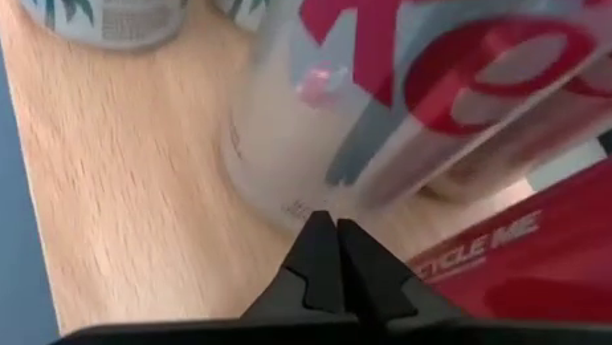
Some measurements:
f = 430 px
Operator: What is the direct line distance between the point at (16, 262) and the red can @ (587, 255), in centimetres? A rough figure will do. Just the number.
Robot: 27
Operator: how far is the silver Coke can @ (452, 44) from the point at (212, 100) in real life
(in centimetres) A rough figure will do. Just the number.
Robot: 10
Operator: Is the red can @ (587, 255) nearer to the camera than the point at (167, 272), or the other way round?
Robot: red can @ (587, 255)
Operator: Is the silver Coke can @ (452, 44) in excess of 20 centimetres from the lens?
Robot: no
